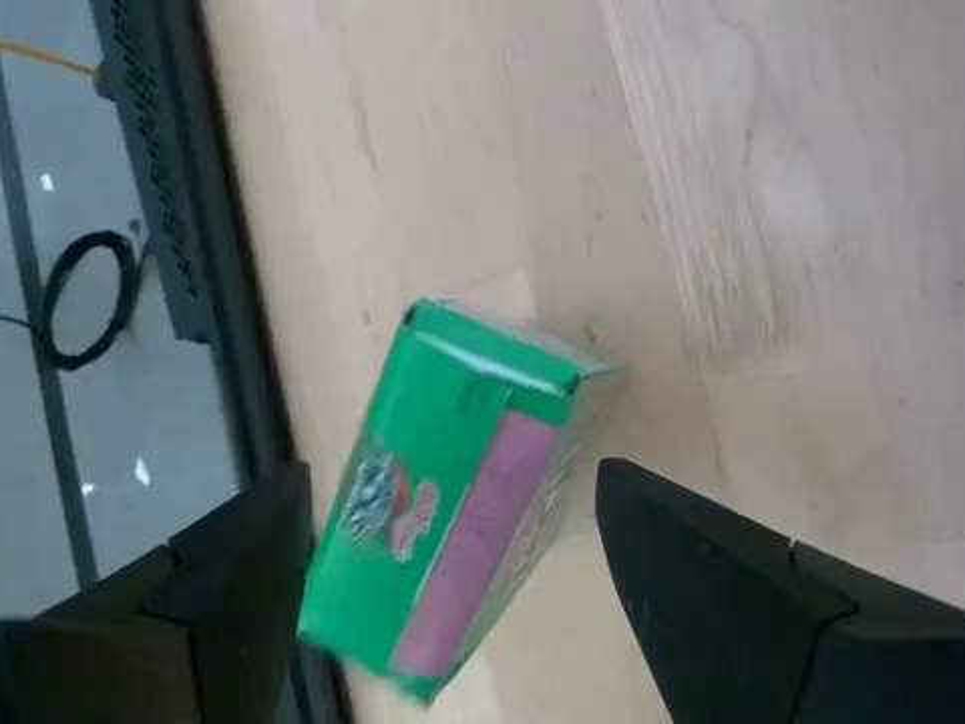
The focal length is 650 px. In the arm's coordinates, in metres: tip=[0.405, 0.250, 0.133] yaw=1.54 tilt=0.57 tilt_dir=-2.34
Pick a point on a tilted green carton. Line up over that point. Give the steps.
Tilted green carton: pixel (449, 489)
Spot straight below the gripper: (452, 481)
Gap right in the image ≈ -0.001 m
Gap up in the image ≈ -0.001 m
Image right, in the arm's axes = (cos(yaw), sin(yaw)) = (cos(1.54), sin(1.54)) = (0.031, 1.000)
Image up, in the arm's axes = (-sin(yaw), cos(yaw)) = (-1.000, 0.031)
Move = gap right · image right + gap up · image up = -0.001 · (0.031, 1.000) + (-0.001) · (-1.000, 0.031) = (0.001, -0.001) m
Goal = tip + move = (0.405, 0.250) + (0.001, -0.001) = (0.406, 0.249) m
Length of the move = √(0.001² + (-0.001)²) = 0.001 m
Already lined up (within 0.02 m)? 0.001 < 0.02, so yes
